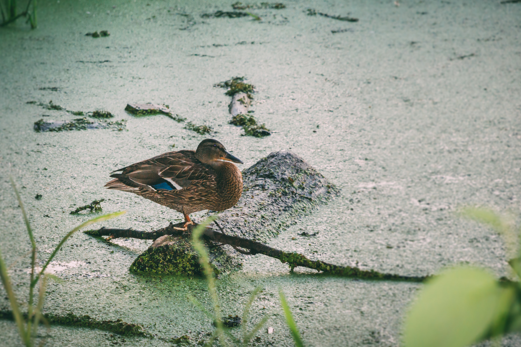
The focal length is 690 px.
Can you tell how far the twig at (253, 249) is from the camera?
Around 178 centimetres.
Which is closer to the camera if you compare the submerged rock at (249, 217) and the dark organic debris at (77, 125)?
The submerged rock.
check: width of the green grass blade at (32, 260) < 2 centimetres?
Yes.
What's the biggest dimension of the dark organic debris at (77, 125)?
Around 34 centimetres.
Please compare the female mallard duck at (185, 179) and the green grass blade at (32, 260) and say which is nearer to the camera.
The green grass blade.
